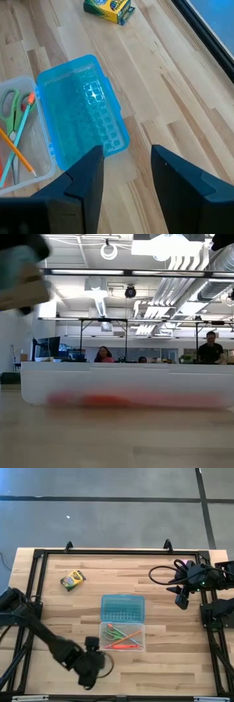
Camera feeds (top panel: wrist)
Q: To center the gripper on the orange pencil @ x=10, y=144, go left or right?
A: Left, judging by the image.
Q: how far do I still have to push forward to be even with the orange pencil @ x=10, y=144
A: It's 257 mm.
